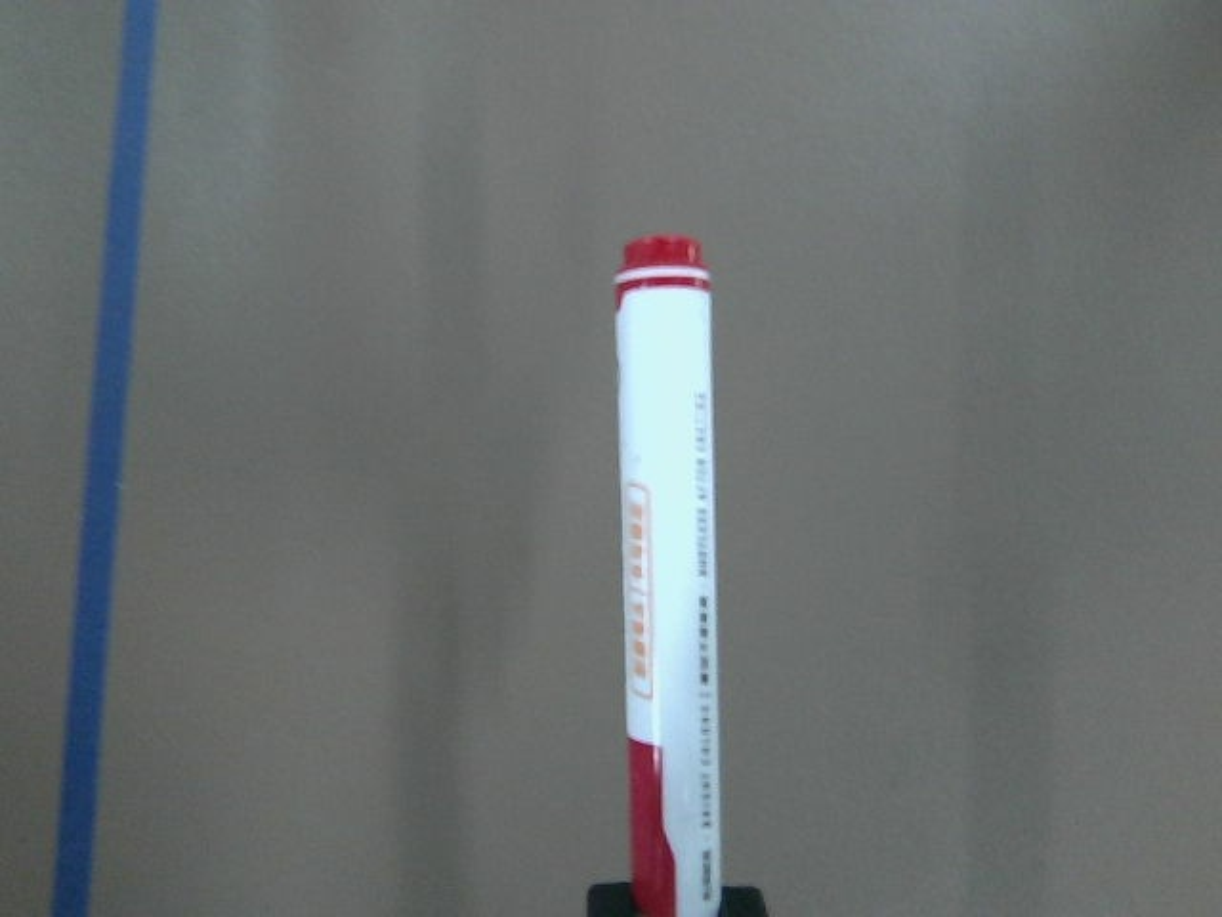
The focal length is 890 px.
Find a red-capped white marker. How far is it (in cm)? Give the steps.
Position in the image: (663, 339)
Endpoints: (624, 577), (714, 575)
Size in the image = √((714 − 624)² + (577 − 575)²) = 90 px
Actual size ≈ 1.3 cm
Distance = focal length × actual size ÷ size in the image = 890 × 1.3 ÷ 90 = 12.9 cm
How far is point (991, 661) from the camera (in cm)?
25.2
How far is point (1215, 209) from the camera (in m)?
0.260
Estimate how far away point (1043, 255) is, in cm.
26.0
